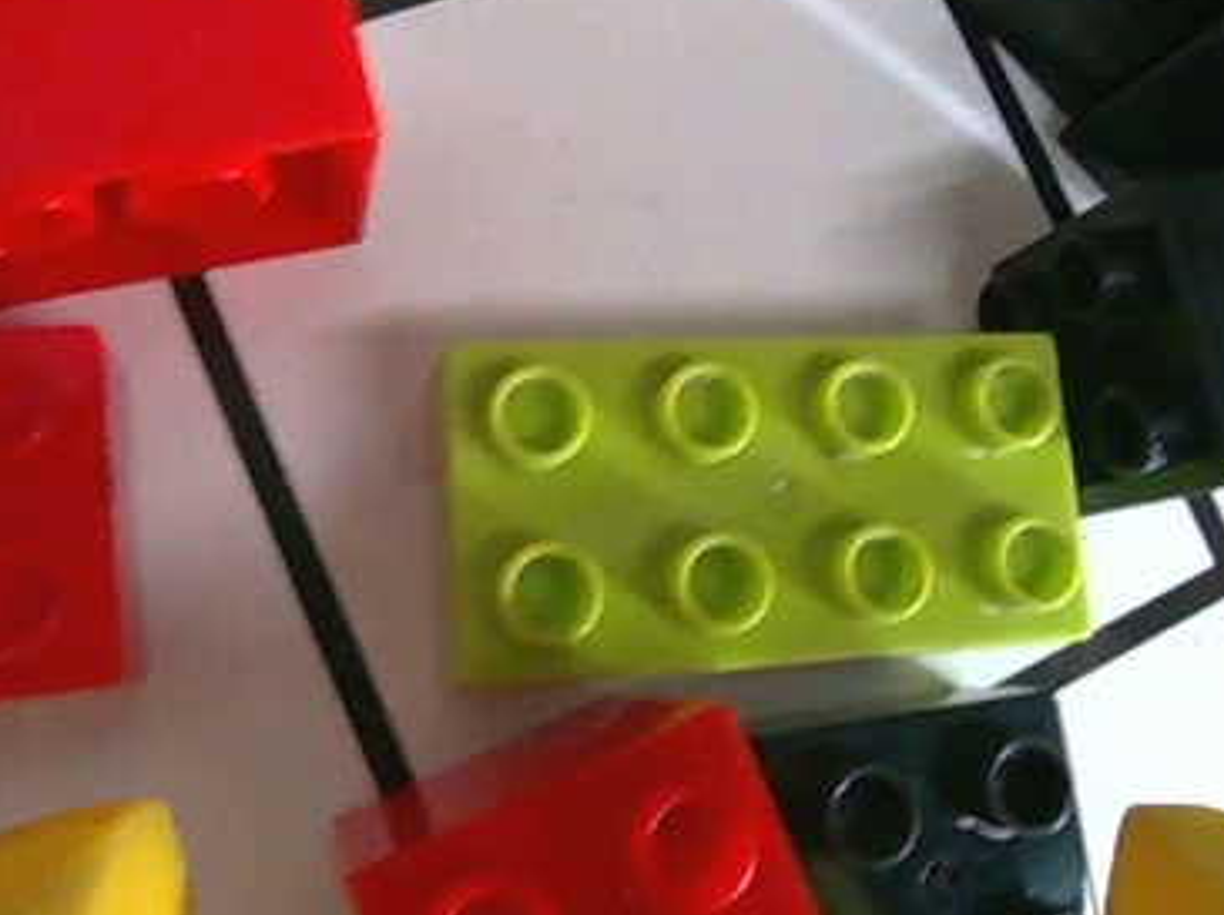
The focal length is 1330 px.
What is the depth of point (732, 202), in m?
0.15
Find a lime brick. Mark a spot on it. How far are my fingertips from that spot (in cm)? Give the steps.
Where the fingertips would meet: at (644, 869), depth ≈ 9.4 cm
Lime brick: at (672, 504), depth ≈ 12.4 cm
Ahead = object depth − fingertip depth = 12.4 − 9.4 = 3.0 cm
Right of the fingertips ≈ 0.3 cm
Down from the fingertips ≈ -2.3 cm
Total distance = √(ahead² + right² + down²) = √(3.0² + 0.3² + (-2.3)²) = 3.8 cm
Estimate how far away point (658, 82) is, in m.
0.15
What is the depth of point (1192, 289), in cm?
12.9
